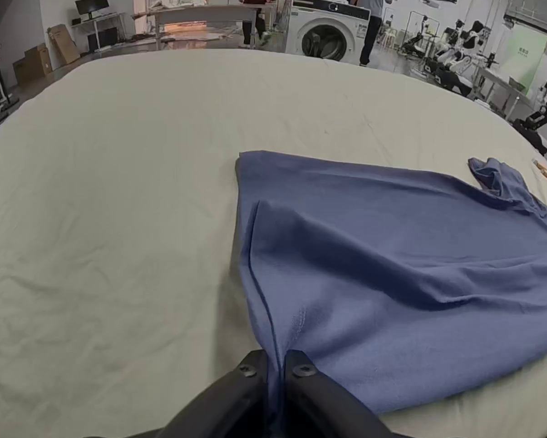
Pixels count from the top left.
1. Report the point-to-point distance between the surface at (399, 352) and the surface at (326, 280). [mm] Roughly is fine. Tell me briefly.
About 79 mm, straight-line.
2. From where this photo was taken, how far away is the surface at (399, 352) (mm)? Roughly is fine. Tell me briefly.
Looks like 155 mm.
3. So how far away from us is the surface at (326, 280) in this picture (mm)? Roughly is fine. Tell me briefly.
Estimated at 192 mm.
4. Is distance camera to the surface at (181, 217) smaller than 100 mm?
No.
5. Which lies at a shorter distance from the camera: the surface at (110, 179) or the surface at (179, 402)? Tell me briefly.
That would be the surface at (179, 402).
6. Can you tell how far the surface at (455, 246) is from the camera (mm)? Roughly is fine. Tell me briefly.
The depth is 233 mm.
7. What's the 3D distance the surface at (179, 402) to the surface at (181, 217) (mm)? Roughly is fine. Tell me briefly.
About 178 mm.
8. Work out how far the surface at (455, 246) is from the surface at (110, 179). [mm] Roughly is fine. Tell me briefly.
421 mm or so.
